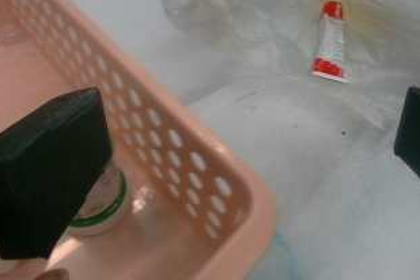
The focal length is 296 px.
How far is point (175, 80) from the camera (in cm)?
24.4
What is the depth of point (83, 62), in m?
0.170
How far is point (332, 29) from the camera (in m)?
0.299
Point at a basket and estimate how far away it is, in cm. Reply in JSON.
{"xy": [174, 158], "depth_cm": 13.8}
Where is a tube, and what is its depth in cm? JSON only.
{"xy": [331, 38], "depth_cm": 29.0}
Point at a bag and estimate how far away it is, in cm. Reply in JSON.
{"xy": [234, 2], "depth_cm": 32.0}
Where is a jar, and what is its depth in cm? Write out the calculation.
Location: (99, 203)
Edge pixels: (85, 236), (124, 175)
Size in the image = sqrt((124 - 85)^2 + (236 - 175)^2) = 72 px
True size: about 3.6 cm
Distance = focal length * true size / size in the image = 296 * 3.6 / 72 = 14.8 cm
